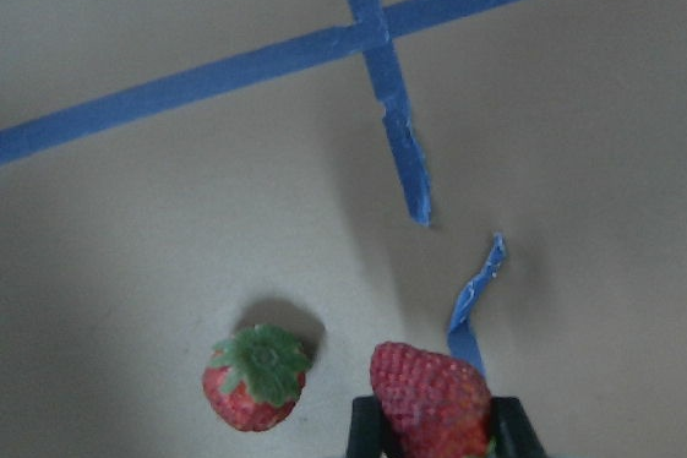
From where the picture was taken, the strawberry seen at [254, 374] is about 16.5 centimeters away.
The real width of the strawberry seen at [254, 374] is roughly 2.8 centimeters.
